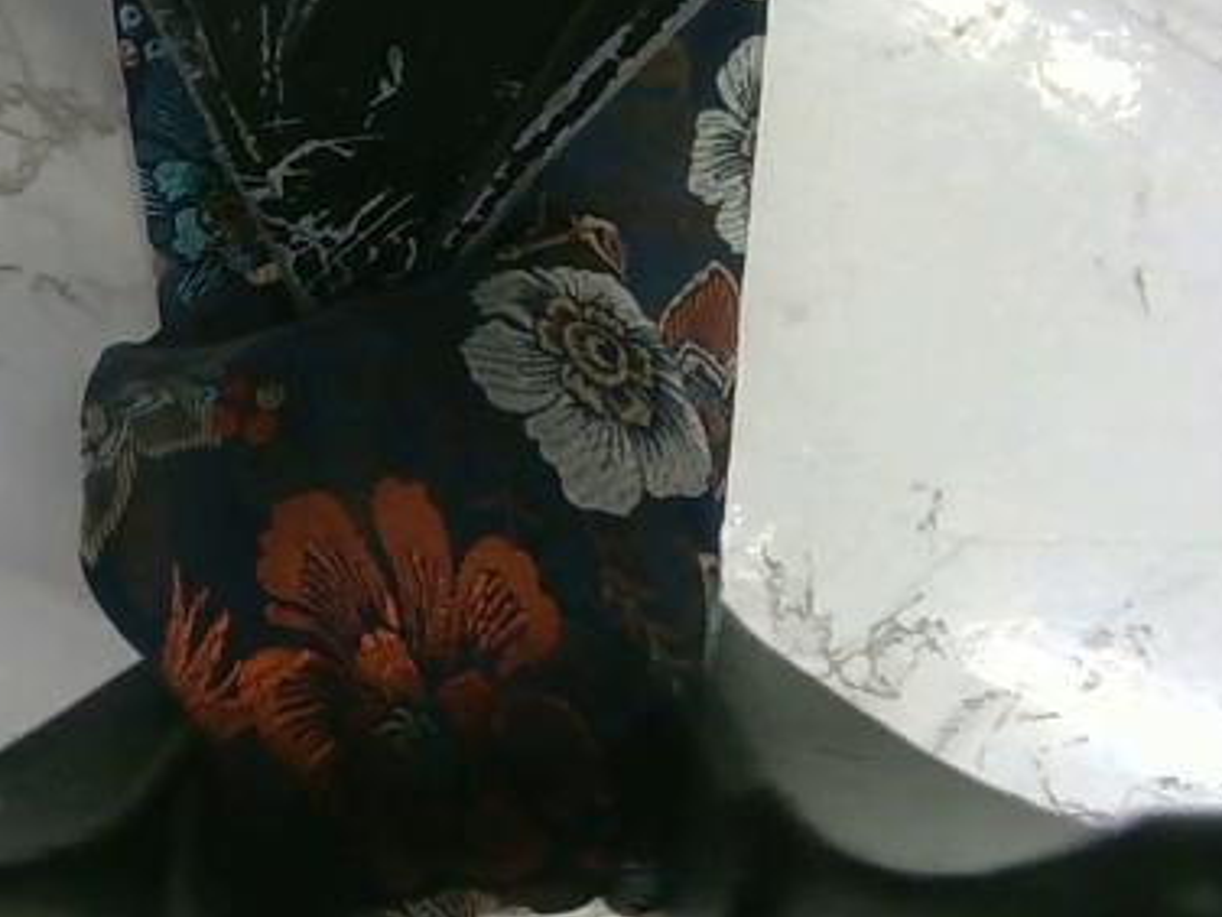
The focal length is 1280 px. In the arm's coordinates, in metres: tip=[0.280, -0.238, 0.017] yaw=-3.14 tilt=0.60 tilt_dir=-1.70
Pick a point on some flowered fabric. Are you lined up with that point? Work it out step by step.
Flowered fabric: at (404, 521)
Going straight down, the gripper lands at: (469, 564)
Gap right in the image: about -0.008 m
Gap up in the image: about 0.023 m
Image right, in the arm's axes = (cos(yaw), sin(yaw)) = (cos(-3.14), sin(-3.14)) = (-1.000, -0.002)
Image up, in the arm's axes = (-sin(yaw), cos(yaw)) = (0.002, -1.000)
Move = gap right * image right + gap up * image up = -0.008 * (-1.000, -0.002) + 0.023 * (0.002, -1.000) = (0.008, -0.023) m
Target = tip + move = (0.280, -0.238) + (0.008, -0.023) = (0.288, -0.261) m
Distance to move = sqrt(0.008^2 + (-0.023)^2) = 0.024 m
Lined up (within 0.02 m)? 0.024 >= 0.02, so no
